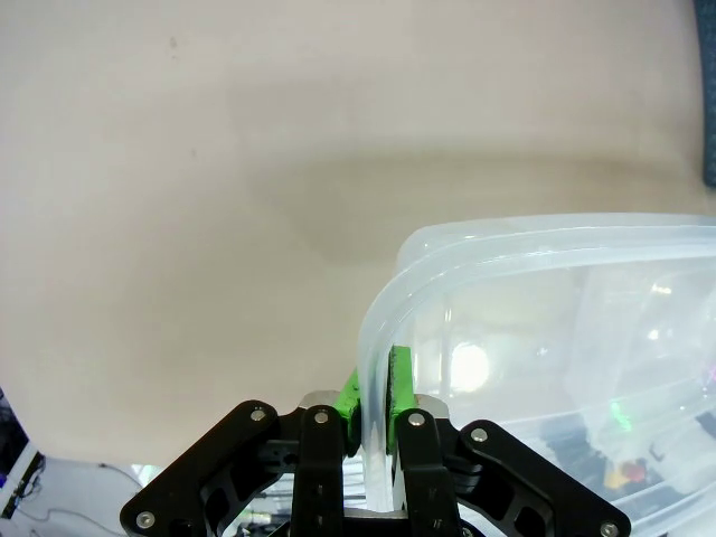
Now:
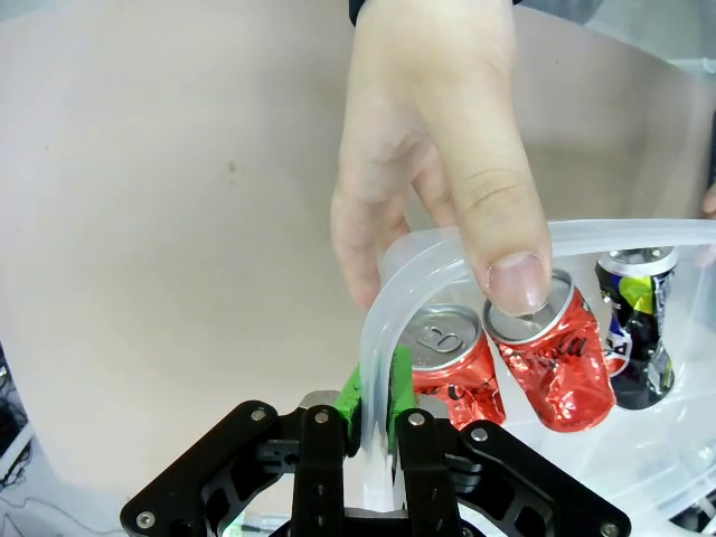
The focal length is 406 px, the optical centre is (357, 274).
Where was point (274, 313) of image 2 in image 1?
[230, 196]
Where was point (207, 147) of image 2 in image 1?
[146, 28]
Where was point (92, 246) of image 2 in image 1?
[38, 160]
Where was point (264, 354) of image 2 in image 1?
[224, 249]
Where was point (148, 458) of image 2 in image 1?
[119, 407]
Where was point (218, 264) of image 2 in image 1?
[164, 148]
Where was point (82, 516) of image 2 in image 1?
[105, 520]
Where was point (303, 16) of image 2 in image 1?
out of view
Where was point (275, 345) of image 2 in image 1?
[235, 236]
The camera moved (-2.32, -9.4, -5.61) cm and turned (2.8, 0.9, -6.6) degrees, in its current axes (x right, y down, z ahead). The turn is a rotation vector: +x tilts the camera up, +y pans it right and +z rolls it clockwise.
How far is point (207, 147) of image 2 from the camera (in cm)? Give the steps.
Same point in image 1: (146, 28)
Lens distortion: too large to triangulate
Estimated depth ≈ 30.9 cm
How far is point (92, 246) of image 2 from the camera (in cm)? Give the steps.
Same point in image 1: (38, 160)
Lens distortion: too large to triangulate
Estimated depth ≈ 32.7 cm
